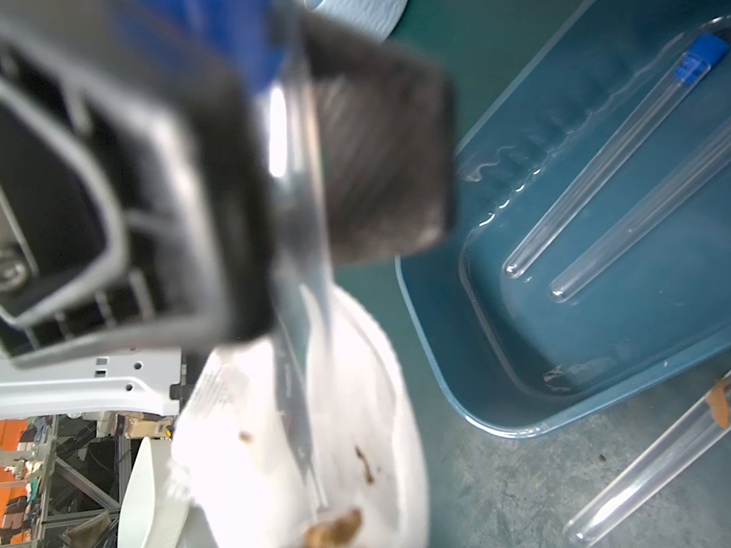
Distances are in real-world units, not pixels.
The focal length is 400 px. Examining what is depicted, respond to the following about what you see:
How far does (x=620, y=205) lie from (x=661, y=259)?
0.037 m

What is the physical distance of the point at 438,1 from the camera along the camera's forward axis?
1.358 ft

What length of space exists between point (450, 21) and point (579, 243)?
0.824ft

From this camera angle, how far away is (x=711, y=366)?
218 millimetres

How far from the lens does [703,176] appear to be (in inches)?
9.13

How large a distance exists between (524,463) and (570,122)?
210mm

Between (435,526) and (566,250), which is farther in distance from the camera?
(435,526)

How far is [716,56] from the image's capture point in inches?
9.20

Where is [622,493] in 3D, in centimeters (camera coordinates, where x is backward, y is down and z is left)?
(-23.4, 11.0, -13.6)

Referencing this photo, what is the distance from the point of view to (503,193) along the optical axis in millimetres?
307

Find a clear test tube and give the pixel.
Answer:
(298, 238)

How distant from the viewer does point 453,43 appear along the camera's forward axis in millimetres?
385

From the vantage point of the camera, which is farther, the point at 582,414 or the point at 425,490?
the point at 582,414

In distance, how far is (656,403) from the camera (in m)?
0.231

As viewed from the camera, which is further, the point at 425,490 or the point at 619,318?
the point at 619,318

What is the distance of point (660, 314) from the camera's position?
235mm

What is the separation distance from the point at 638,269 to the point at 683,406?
6.9 cm

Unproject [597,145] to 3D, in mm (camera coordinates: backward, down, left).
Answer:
(-272, -77, -146)
